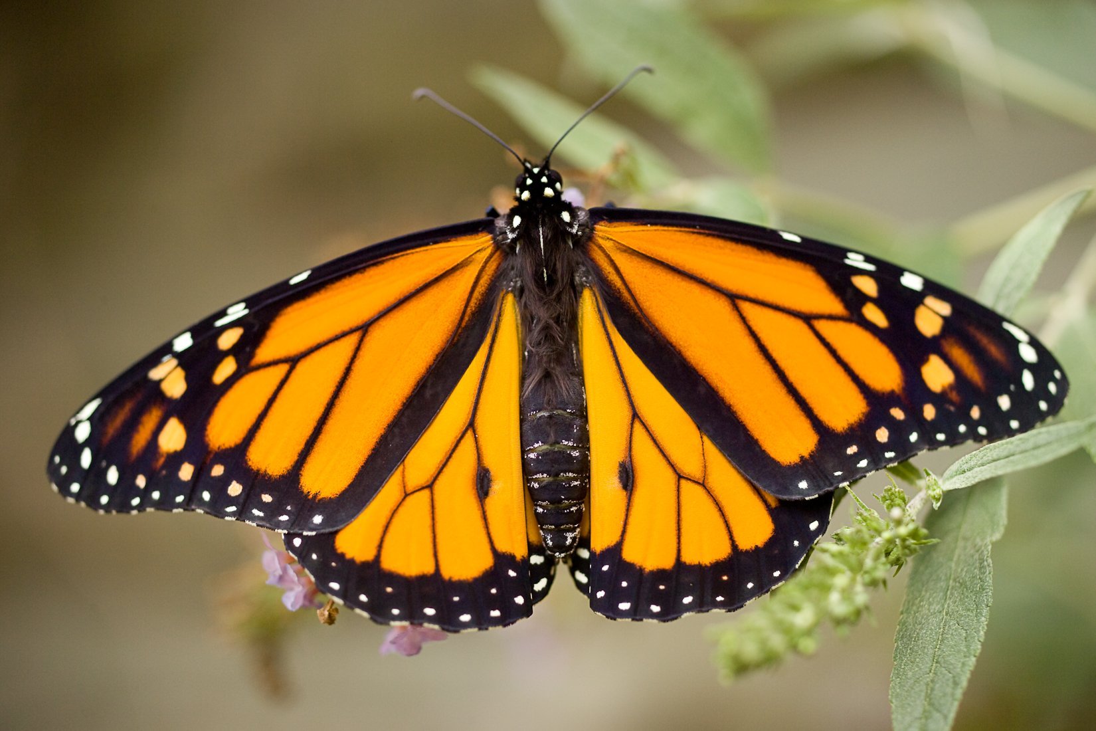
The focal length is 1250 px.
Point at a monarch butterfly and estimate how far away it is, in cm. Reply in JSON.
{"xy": [554, 410], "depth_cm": 11.3}
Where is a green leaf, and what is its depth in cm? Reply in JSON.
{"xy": [583, 138], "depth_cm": 14.4}
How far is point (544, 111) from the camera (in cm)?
14.7
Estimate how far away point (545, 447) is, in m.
0.112
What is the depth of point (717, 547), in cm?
10.8
